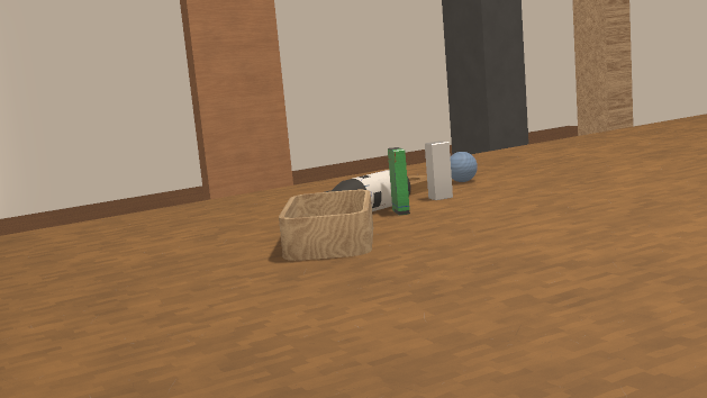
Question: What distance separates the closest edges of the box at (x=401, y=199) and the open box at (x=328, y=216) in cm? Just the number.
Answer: 5.8

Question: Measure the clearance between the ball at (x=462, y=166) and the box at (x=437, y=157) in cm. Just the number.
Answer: 8.3

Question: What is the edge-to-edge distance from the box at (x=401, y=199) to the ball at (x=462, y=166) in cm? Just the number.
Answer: 17.2

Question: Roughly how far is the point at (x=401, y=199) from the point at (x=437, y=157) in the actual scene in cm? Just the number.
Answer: 10.1

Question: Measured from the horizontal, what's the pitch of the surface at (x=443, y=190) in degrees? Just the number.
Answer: 90

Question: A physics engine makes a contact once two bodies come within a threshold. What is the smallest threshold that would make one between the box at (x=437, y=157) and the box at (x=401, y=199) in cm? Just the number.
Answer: 6.1

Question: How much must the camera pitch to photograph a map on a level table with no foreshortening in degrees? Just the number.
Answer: 80

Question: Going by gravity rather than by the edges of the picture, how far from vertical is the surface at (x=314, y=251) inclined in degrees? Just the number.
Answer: 0

